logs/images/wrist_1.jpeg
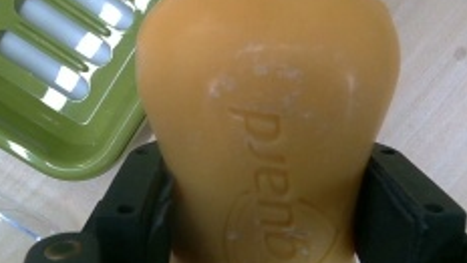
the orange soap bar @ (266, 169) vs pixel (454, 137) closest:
The orange soap bar @ (266, 169).
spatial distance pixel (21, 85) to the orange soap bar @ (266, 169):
14 cm.
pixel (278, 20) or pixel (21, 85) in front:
Pixel (278, 20).
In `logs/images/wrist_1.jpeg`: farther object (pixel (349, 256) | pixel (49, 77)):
Pixel (49, 77).
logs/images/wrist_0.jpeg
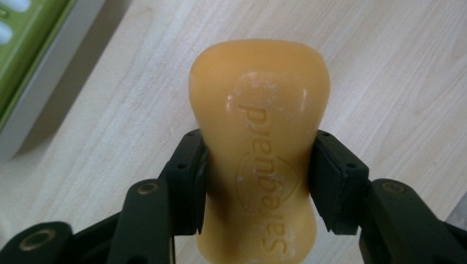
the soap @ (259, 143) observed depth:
8 cm.
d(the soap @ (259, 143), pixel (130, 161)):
9 cm.
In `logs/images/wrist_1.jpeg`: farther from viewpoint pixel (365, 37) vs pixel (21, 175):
Pixel (21, 175).
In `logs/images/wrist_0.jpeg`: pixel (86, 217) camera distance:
13 cm.
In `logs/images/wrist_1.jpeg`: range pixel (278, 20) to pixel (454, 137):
18 cm.
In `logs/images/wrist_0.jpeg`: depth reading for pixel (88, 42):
12 cm.
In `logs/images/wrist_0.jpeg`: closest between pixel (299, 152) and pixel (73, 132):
Pixel (299, 152).
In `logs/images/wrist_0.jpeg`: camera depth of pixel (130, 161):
13 cm.
